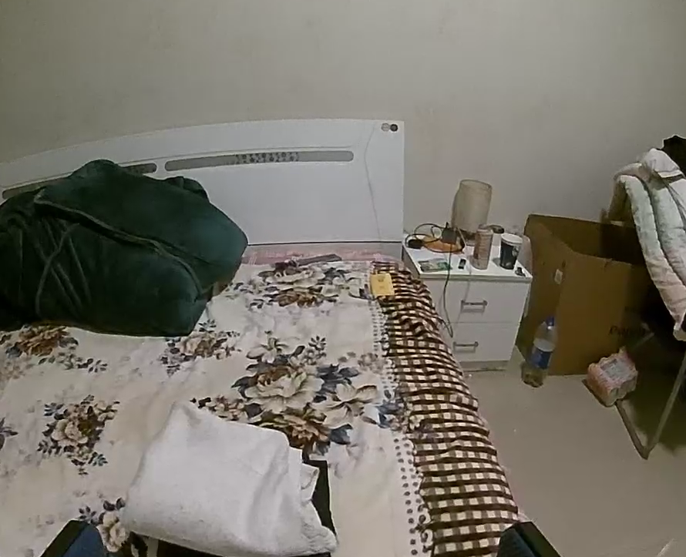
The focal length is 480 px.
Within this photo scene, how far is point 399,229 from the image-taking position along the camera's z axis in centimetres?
189.2

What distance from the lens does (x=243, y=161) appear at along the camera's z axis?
1693 millimetres

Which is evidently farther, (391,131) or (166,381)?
(391,131)

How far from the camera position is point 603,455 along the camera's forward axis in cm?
152.0

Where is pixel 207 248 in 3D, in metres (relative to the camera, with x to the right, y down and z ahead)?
(-0.401, -0.100, 1.392)

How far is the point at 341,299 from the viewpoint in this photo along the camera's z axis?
4.668 ft

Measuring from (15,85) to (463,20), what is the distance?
1.65 meters

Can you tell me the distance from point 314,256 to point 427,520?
111.9cm

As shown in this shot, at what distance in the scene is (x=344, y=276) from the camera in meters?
1.56

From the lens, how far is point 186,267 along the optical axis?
4.300 feet

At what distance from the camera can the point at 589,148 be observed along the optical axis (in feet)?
6.07

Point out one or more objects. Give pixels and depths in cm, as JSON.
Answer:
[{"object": "cardboard box", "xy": [580, 290], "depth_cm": 173.4}, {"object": "white nightstand", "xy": [472, 298], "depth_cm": 176.7}]

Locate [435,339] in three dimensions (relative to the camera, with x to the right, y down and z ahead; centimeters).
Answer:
(24.6, 15.7, 124.8)

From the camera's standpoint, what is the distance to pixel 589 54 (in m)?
1.64

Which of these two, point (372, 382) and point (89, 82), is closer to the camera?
point (372, 382)

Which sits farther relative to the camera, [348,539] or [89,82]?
[89,82]

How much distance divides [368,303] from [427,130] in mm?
776

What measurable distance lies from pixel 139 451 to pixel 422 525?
0.57 meters
